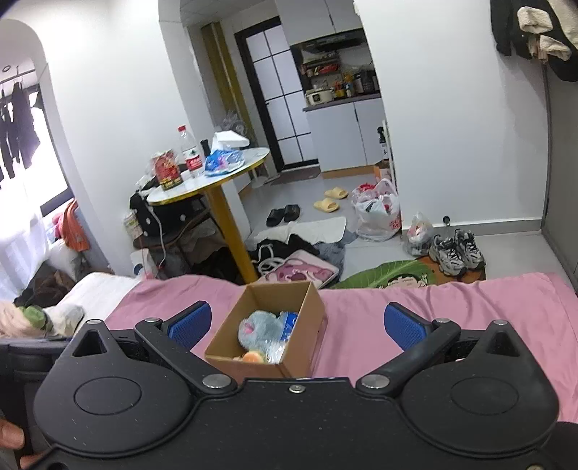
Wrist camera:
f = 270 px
Input: Less than 0.6 metres between the lens and the surface at (111, 139)? (Y/N)
Output: N.
Input: Less than 3 metres between the lens and the surface at (154, 150)? (Y/N)
Output: Y.
Input: Less than 0.55 metres between the lens and the surface at (451, 182)? (Y/N)
Output: N.
Input: Less than 0.029 metres between the lens and the surface at (195, 417)? (Y/N)
Output: N.
